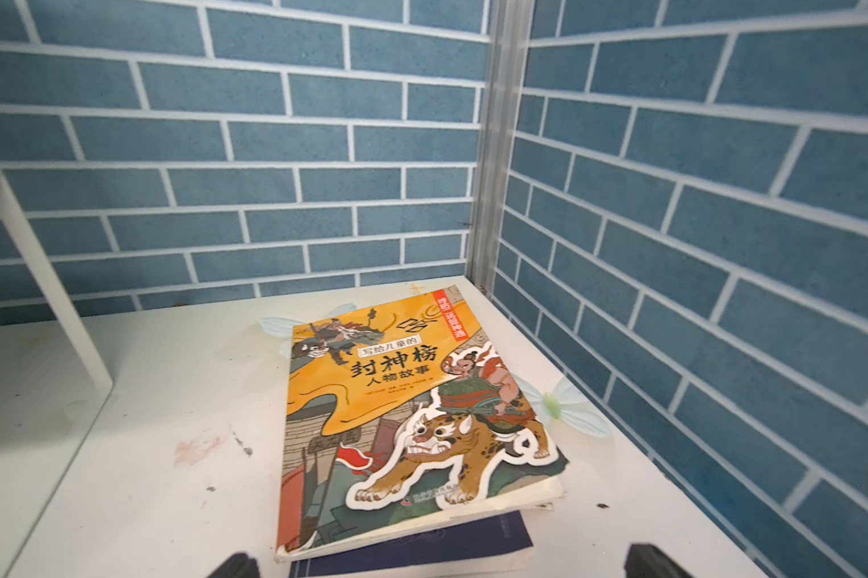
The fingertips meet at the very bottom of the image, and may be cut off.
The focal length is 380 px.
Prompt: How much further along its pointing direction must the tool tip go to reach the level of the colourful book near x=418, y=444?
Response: 0.141m ahead.

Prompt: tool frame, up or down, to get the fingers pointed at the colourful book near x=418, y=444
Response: It's down.

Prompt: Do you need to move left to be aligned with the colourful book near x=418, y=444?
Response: Yes.

